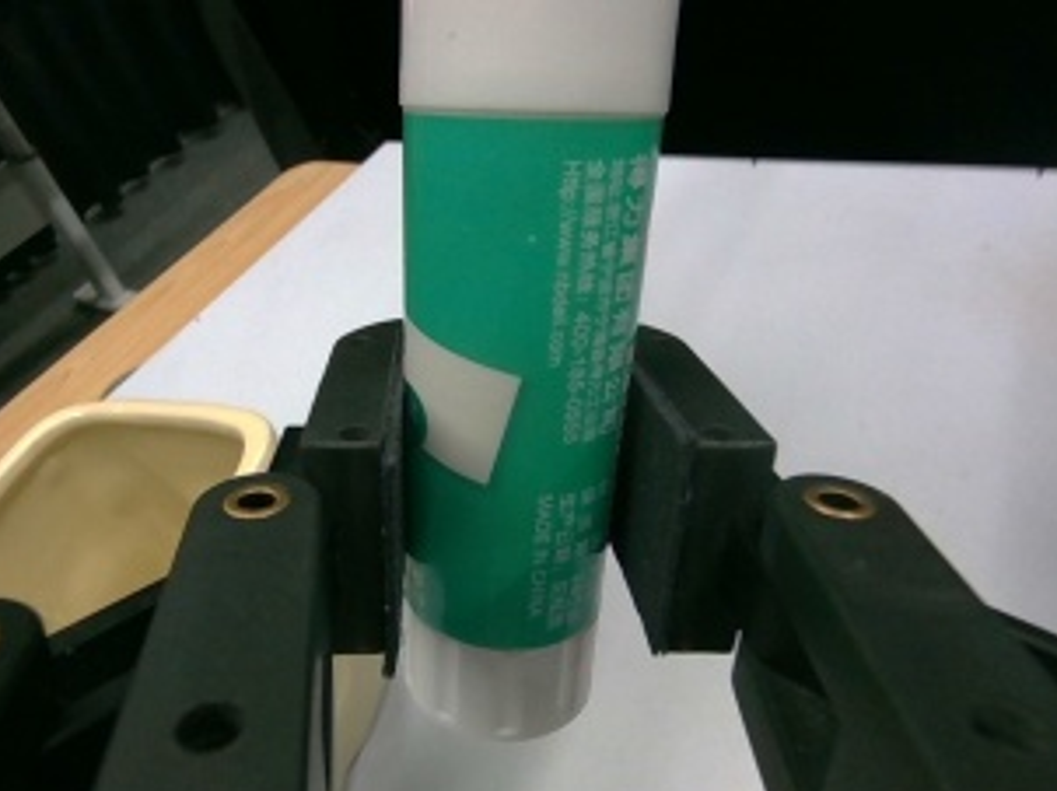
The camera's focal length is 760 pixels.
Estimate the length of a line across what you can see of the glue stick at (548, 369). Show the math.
Actual size ≈ 2.6 cm
Opposite edges: (407, 369), (628, 369)
Size in the image = 628 - 407 = 221 px
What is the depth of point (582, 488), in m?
0.091
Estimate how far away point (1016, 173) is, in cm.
34.6
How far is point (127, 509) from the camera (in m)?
0.226
